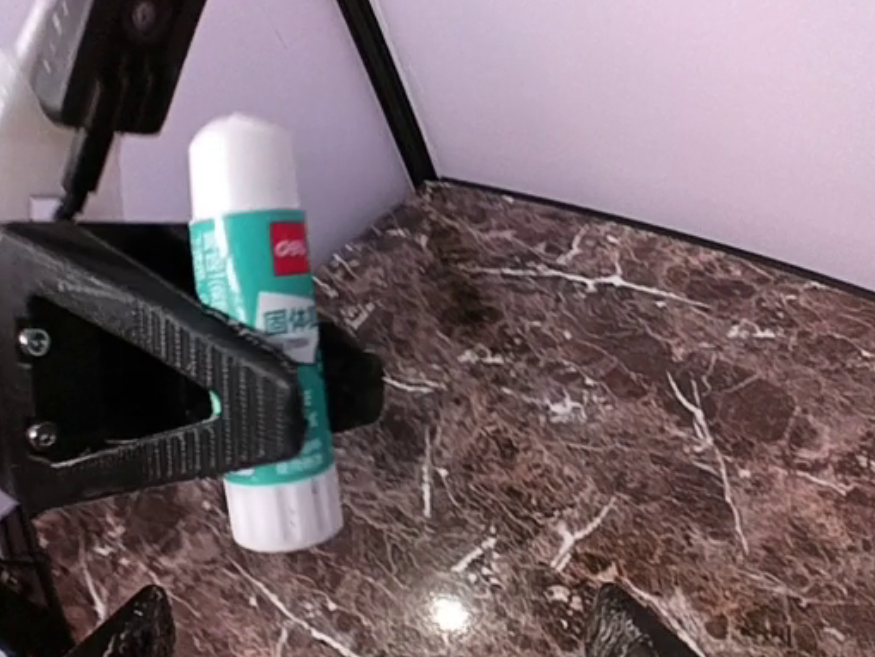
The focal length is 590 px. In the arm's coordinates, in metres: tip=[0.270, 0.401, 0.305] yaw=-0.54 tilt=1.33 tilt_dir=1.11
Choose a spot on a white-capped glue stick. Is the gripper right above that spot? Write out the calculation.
White-capped glue stick: pixel (250, 251)
Going straight down, the gripper lands: below the picture
Error right in the picture ≈ -0.007 m
Error up in the picture ≈ 0.049 m
Picture right, in the arm's axes = (cos(yaw), sin(yaw)) = (cos(-0.54), sin(-0.54)) = (0.858, -0.514)
Picture up, in the arm's axes = (-sin(yaw), cos(yaw)) = (0.514, 0.858)
Move = error right * picture right + error up * picture up = -0.007 * (0.858, -0.514) + 0.049 * (0.514, 0.858) = (0.019, 0.046) m
New position = tip + move = (0.270, 0.401) + (0.019, 0.046) = (0.289, 0.447) m
Length of the move = sqrt(0.019^2 + 0.046^2) = 0.050 m
Lined up (within 0.02 m)? 0.050 >= 0.02, so no
